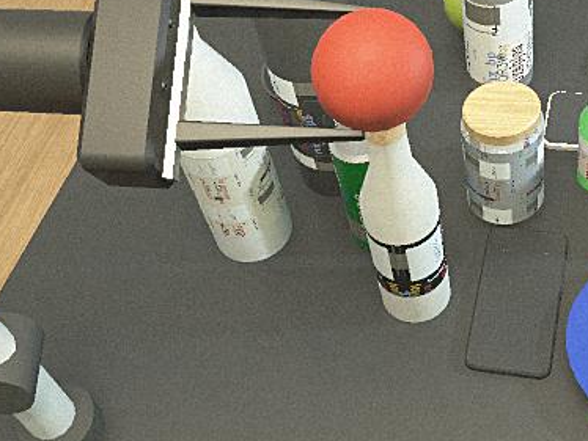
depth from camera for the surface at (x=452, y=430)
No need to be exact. Approx. 78 centimetres
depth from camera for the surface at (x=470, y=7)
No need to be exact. Approx. 91 centimetres
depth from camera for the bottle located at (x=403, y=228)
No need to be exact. Approx. 74 centimetres
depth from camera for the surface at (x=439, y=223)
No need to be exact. Approx. 77 centimetres
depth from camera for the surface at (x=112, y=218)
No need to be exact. Approx. 99 centimetres
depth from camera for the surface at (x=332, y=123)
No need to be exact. Approx. 87 centimetres
